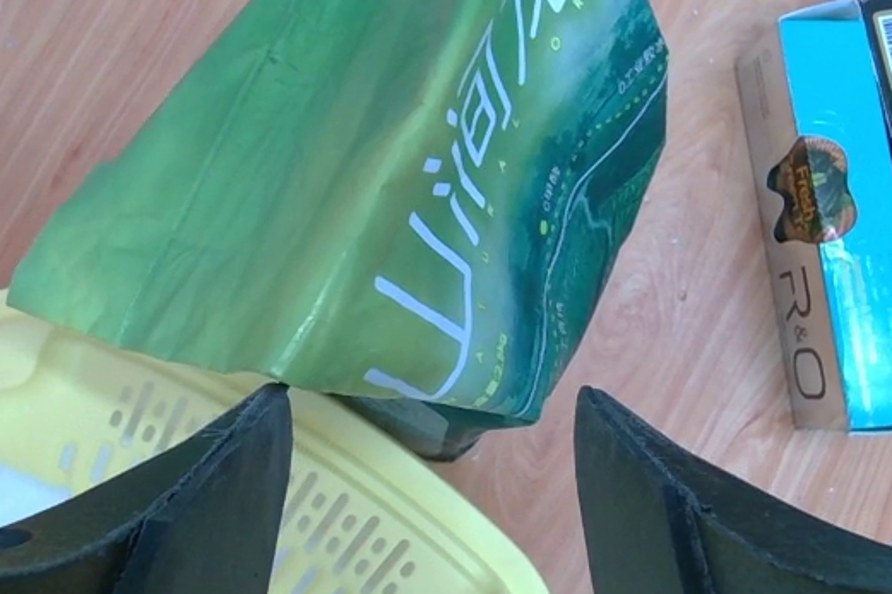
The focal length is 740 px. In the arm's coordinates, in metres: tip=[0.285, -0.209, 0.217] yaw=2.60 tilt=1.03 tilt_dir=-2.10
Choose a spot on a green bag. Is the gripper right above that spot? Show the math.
Green bag: pixel (346, 231)
Spot straight below the gripper: (432, 404)
Error right in the image ≈ -0.017 m
Error up in the image ≈ 0.033 m
Image right, in the arm's axes = (cos(yaw), sin(yaw)) = (cos(2.60), sin(2.60)) = (-0.857, 0.516)
Image up, in the arm's axes = (-sin(yaw), cos(yaw)) = (-0.516, -0.857)
Move = error right · image right + error up · image up = -0.017 · (-0.857, 0.516) + 0.033 · (-0.516, -0.857) = (-0.002, -0.037) m
Target = tip + move = (0.285, -0.209) + (-0.002, -0.037) = (0.283, -0.246) m
Distance to move = √((-0.002)² + (-0.037)²) = 0.037 m
Lined up (within 0.02 m)? 0.037 ≥ 0.02, so no
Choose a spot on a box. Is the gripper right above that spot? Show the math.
Box: pixel (891, 231)
Spot straight below the gripper: (432, 404)
Error right in the image ≈ 0.197 m
Error up in the image ≈ 0.079 m
Image right, in the arm's axes = (cos(yaw), sin(yaw)) = (cos(2.60), sin(2.60)) = (-0.857, 0.516)
Image up, in the arm's axes = (-sin(yaw), cos(yaw)) = (-0.516, -0.857)
Move = error right · image right + error up · image up = 0.197 · (-0.857, 0.516) + 0.079 · (-0.516, -0.857) = (-0.210, 0.034) m
Target = tip + move = (0.285, -0.209) + (-0.210, 0.034) = (0.075, -0.175) m
Distance to move = √((-0.210)² + 0.034²) = 0.213 m
Lined up (within 0.02 m)? 0.213 ≥ 0.02, so no
